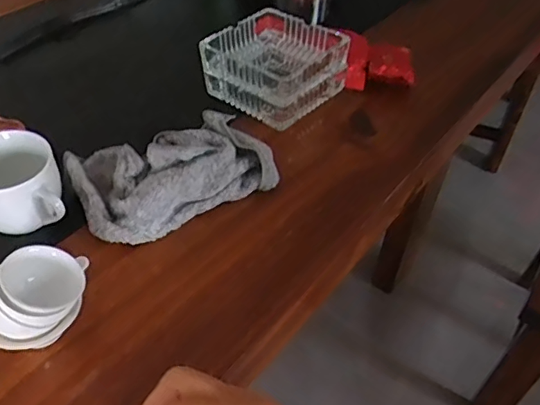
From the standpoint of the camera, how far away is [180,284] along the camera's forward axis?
17.05 inches

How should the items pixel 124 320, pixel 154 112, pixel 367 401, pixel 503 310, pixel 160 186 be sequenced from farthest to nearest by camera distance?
pixel 503 310 > pixel 367 401 > pixel 154 112 > pixel 160 186 > pixel 124 320

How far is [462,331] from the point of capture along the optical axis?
1252mm

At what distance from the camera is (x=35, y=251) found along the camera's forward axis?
0.37 metres

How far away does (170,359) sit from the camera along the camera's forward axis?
385mm

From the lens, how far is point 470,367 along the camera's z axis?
4.114 feet

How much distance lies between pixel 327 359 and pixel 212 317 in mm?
759

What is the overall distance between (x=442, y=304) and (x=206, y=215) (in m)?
0.96

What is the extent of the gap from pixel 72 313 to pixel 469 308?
3.627ft

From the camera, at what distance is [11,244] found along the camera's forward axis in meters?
0.46

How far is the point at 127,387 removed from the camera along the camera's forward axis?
1.201 ft

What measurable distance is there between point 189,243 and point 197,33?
62.7cm

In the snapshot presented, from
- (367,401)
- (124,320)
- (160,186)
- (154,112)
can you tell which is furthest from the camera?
(367,401)

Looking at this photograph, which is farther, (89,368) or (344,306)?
(344,306)

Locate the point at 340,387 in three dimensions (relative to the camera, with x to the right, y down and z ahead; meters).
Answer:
(0.142, 0.375, 1.091)

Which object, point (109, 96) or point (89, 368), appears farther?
point (109, 96)

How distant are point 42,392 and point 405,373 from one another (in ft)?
3.02

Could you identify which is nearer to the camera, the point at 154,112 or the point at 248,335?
the point at 248,335

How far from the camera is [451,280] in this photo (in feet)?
4.29

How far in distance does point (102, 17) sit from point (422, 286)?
0.94 metres

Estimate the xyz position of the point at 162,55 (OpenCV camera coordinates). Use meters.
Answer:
(-0.152, -0.208, 0.758)

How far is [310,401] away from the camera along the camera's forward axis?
1.07m

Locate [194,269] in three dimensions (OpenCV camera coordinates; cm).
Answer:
(-6.3, 5.5, 44.5)
